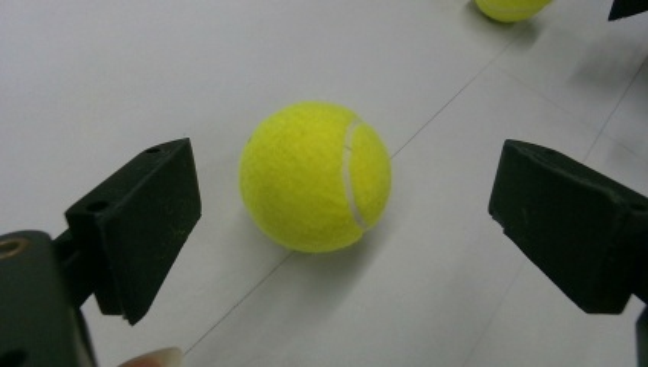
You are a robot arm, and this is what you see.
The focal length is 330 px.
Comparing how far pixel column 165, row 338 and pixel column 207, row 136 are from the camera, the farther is pixel column 207, row 136.
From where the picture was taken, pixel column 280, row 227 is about 12.7 cm away.
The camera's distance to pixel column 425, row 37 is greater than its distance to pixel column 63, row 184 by 9.8 cm.
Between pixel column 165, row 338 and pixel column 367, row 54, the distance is 21.7 cm.
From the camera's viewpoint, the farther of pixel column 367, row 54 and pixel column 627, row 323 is pixel column 367, row 54.
